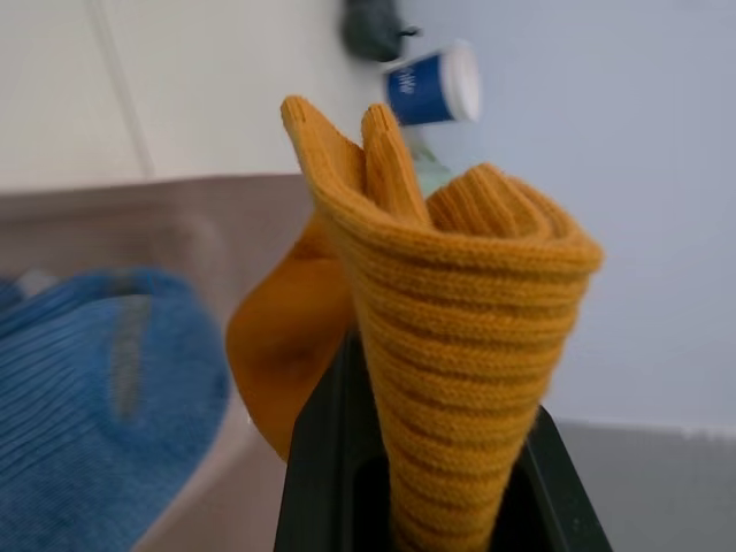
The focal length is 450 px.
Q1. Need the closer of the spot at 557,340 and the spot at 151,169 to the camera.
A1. the spot at 557,340

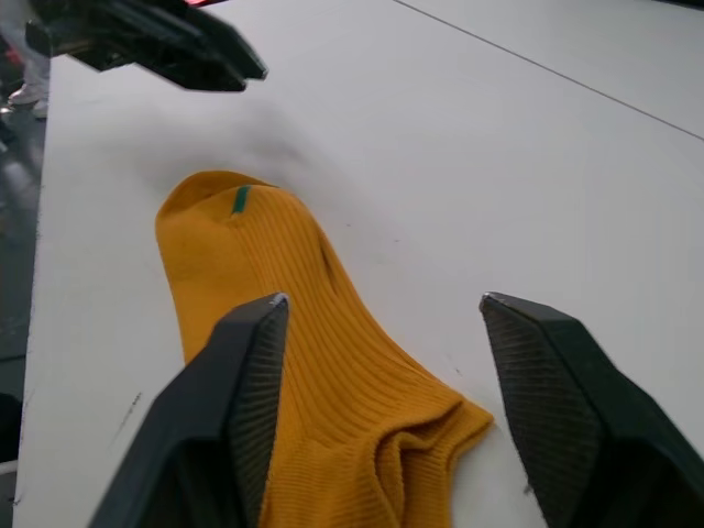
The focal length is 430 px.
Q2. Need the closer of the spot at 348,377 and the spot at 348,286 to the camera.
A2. the spot at 348,377

